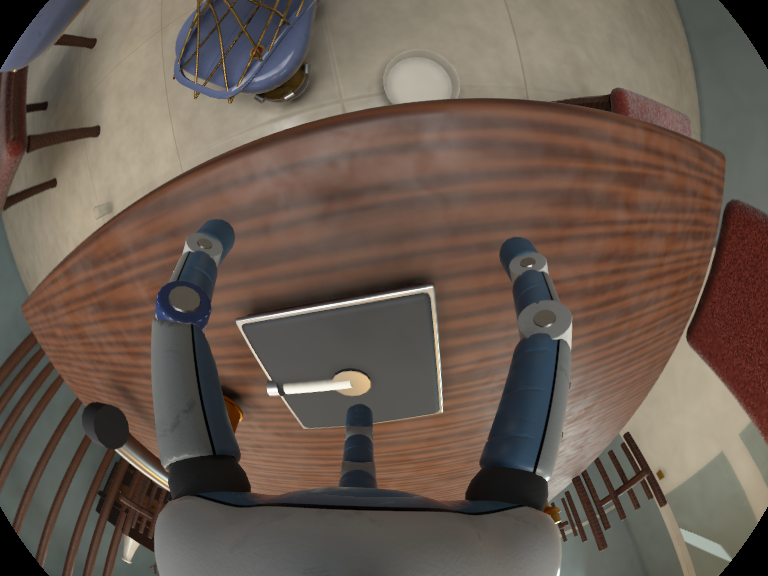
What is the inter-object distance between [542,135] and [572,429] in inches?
23.57

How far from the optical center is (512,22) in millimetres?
585

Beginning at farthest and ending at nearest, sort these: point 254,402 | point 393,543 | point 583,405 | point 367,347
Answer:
point 583,405 > point 254,402 > point 367,347 > point 393,543

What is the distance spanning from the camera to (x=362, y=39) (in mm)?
650

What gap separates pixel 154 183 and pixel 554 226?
1408 millimetres

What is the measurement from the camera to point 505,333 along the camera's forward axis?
272 millimetres

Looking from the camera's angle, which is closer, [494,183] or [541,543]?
[541,543]

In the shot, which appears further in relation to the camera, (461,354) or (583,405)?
(583,405)

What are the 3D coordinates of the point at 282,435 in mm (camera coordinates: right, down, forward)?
(-161, 234, 357)

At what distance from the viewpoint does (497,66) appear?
698 mm

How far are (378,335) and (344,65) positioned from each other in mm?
956

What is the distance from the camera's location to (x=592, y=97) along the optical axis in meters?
0.430

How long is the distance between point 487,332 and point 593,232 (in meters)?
0.162

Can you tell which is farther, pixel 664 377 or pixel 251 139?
pixel 664 377

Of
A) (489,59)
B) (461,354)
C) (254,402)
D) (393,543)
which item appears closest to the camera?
(393,543)

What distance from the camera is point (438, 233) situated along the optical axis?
0.214 m

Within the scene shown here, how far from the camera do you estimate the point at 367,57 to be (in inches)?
27.11

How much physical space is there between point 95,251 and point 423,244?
1.306 ft

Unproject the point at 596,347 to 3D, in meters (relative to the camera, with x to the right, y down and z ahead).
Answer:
(0.318, 0.089, 0.303)

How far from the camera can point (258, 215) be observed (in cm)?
19.8

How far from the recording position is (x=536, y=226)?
0.213 m

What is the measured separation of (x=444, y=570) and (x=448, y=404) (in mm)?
346

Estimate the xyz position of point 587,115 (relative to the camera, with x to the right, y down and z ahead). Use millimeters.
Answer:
(190, -161, 159)
